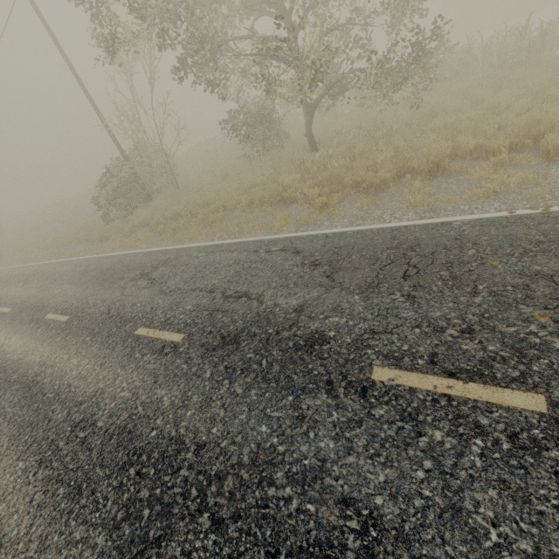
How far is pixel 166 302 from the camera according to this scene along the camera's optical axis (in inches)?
258

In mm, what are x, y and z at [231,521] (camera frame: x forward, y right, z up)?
(2682, -465, -2317)

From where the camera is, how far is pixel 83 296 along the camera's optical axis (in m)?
8.90

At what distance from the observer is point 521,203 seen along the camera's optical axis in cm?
511

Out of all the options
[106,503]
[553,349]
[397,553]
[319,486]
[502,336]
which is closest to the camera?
[397,553]

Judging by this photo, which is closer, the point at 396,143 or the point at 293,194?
the point at 293,194

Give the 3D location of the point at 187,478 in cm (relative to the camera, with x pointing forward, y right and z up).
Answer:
(315, -104, -224)

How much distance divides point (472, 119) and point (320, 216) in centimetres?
596

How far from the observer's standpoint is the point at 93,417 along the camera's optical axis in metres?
4.46

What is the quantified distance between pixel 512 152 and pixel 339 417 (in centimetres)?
775

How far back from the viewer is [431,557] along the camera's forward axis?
2033 mm

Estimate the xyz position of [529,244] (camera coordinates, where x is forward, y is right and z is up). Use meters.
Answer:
(4.04, 3.62, 0.51)

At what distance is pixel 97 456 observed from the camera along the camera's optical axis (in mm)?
3861

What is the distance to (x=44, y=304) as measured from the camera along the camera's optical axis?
9.69 meters

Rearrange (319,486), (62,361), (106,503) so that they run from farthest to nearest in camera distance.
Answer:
(62,361) > (106,503) > (319,486)

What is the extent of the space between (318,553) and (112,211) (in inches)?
801

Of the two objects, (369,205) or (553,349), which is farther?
(369,205)

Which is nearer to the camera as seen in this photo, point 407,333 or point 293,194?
point 407,333

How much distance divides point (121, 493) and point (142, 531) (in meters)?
0.61

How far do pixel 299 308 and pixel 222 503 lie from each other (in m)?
2.72

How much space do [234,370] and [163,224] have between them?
11001 mm

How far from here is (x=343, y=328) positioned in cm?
399

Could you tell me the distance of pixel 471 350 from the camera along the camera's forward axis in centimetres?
309
